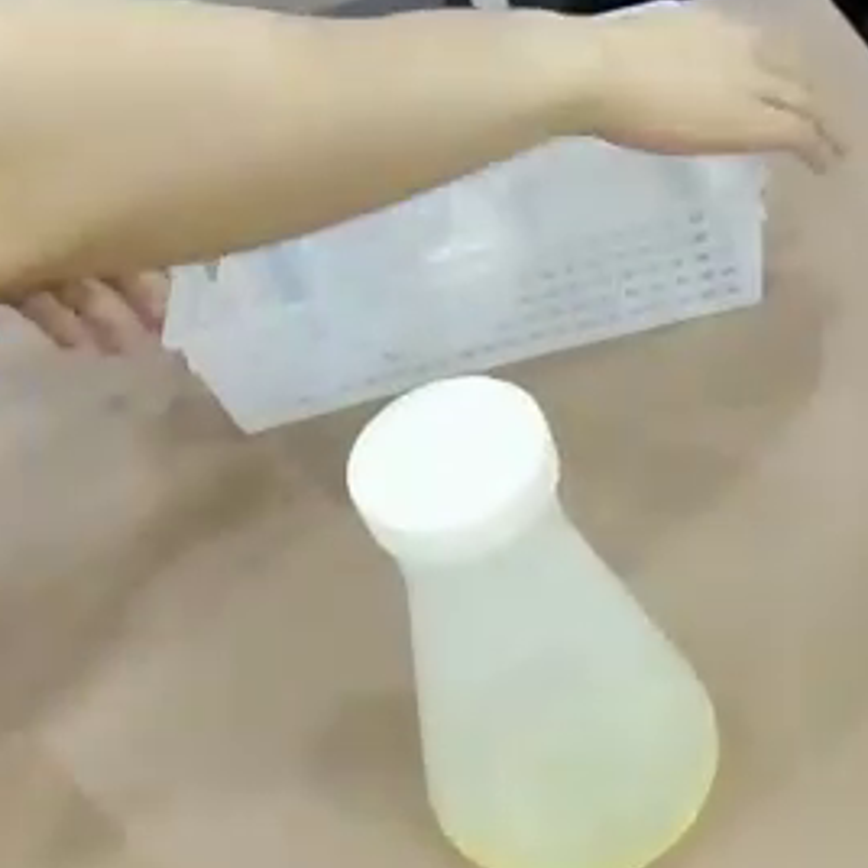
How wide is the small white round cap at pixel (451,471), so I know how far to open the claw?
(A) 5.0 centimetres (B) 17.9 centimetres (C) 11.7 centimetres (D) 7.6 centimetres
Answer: (A)
